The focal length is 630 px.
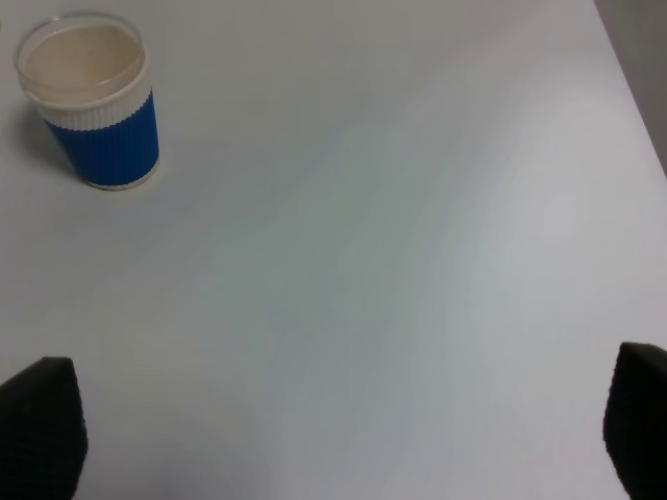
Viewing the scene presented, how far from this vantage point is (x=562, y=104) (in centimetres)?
50.8

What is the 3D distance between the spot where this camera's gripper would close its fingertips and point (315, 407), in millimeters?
235

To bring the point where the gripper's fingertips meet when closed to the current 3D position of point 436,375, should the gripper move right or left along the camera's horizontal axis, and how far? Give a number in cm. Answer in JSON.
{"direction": "right", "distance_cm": 5.6}

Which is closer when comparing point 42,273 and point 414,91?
point 42,273

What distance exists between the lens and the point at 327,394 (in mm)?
353

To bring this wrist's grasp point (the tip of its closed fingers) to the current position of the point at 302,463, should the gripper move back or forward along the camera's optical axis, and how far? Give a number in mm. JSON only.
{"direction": "forward", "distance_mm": 210}

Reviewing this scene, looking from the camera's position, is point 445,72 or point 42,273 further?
point 445,72

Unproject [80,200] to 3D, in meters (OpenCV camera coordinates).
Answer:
(-0.169, -0.036, 0.428)

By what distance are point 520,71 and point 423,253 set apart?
0.216 m

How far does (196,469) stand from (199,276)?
0.120 meters

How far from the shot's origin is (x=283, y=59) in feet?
1.723

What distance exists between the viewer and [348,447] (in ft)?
1.101

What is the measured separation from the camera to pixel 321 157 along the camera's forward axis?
46.2 centimetres

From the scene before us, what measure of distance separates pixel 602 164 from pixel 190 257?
1.009ft

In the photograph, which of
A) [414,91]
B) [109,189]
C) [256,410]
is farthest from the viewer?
[414,91]

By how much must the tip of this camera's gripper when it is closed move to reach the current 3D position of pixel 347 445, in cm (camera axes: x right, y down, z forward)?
(0.4, 7.1, 21.7)

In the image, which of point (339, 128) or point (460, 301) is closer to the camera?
point (460, 301)

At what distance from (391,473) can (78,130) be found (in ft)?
0.874

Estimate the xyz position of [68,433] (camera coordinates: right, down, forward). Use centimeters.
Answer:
(-4.7, 3.2, 11.2)

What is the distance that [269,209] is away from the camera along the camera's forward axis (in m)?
0.430

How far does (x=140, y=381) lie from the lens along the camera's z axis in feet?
1.157

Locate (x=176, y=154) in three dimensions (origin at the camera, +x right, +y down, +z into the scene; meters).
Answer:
(-0.112, -0.072, 0.457)

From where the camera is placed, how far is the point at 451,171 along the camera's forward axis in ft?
1.507

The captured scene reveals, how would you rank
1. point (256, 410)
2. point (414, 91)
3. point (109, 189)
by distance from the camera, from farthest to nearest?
point (414, 91)
point (109, 189)
point (256, 410)

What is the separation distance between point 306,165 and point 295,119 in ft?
0.159

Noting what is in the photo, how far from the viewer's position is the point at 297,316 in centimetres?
38.2

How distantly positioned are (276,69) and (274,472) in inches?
12.86
